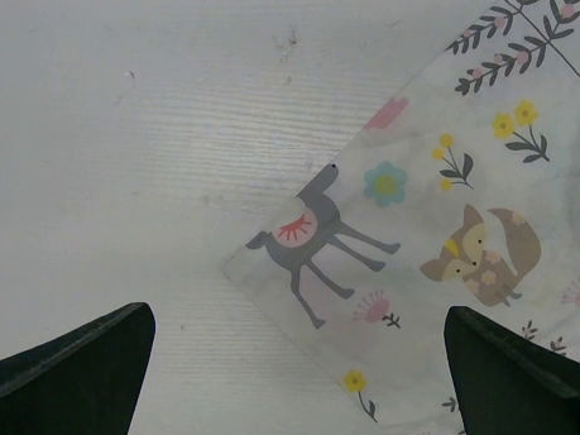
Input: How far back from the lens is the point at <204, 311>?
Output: 304 mm
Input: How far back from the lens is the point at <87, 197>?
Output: 303 mm
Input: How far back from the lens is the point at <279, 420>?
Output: 305 mm
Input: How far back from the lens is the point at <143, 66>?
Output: 297 mm
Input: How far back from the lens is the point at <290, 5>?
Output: 290 mm
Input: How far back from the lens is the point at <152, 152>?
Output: 300 mm
